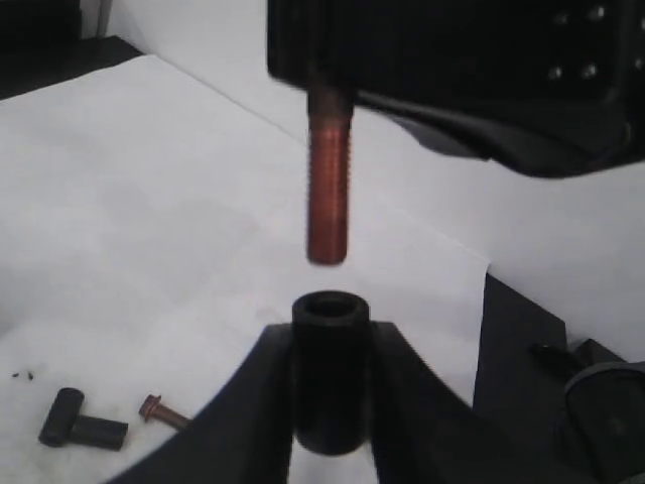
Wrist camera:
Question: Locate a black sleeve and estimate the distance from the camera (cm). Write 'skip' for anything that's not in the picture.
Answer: (330, 394), 10 centimetres

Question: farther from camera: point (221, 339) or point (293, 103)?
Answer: point (293, 103)

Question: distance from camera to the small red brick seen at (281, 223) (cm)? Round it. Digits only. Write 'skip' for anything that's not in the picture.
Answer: skip

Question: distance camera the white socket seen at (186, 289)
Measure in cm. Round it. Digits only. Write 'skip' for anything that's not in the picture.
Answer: skip

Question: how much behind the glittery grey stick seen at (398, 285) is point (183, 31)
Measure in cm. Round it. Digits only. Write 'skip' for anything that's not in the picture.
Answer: skip

